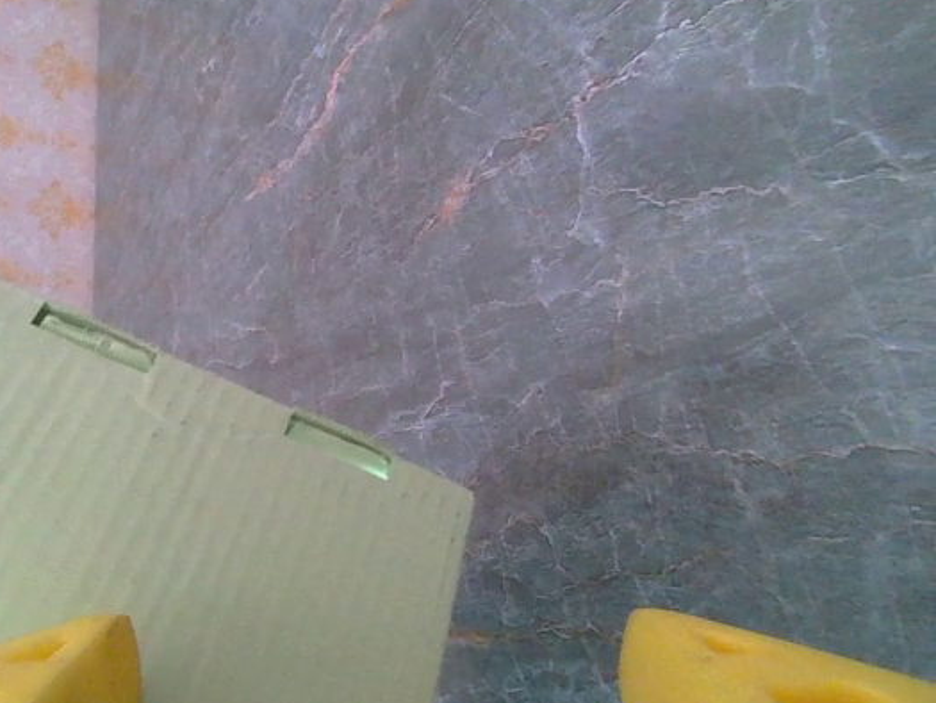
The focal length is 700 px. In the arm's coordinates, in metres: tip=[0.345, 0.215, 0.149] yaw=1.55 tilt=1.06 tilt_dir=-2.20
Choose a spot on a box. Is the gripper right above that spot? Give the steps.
Box: at (18, 471)
Spot straight below the gripper: (821, 547)
Gap right in the picture: about -0.029 m
Gap up in the picture: about 0.023 m
Picture right, in the arm's axes = (cos(yaw), sin(yaw)) = (cos(1.55), sin(1.55)) = (0.021, 1.000)
Picture up, in the arm's axes = (-sin(yaw), cos(yaw)) = (-1.000, 0.021)
Move = gap right * picture right + gap up * picture up = -0.029 * (0.021, 1.000) + 0.023 * (-1.000, 0.021) = (-0.024, -0.029) m
Goal = tip + move = (0.345, 0.215) + (-0.024, -0.029) = (0.321, 0.186) m
Length of the move = sqrt((-0.024)^2 + (-0.029)^2) = 0.038 m
Lined up (within 0.02 m)? 0.038 >= 0.02, so no
